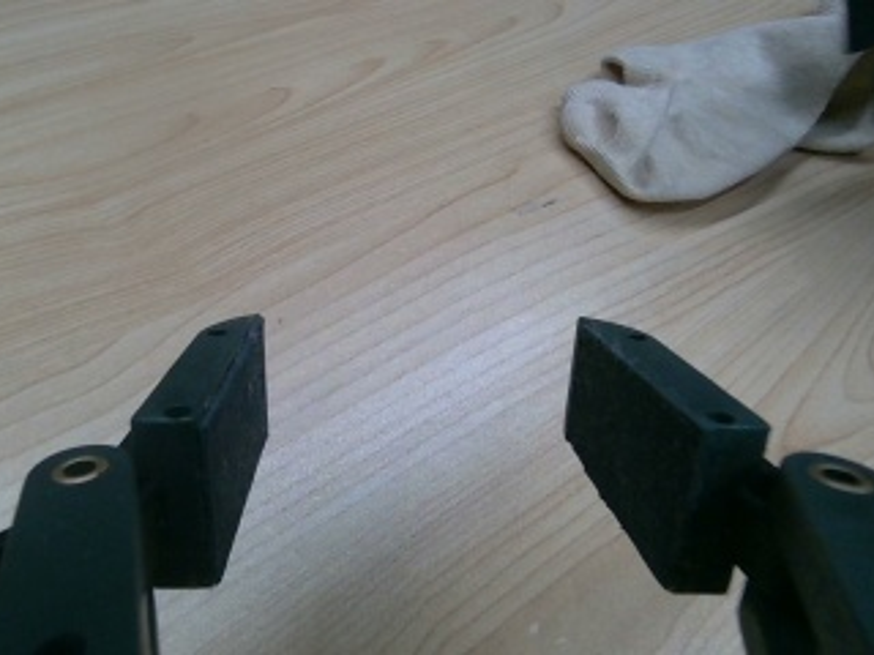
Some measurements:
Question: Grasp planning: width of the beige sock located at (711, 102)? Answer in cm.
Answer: 10.8

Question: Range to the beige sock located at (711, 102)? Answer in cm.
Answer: 23.6

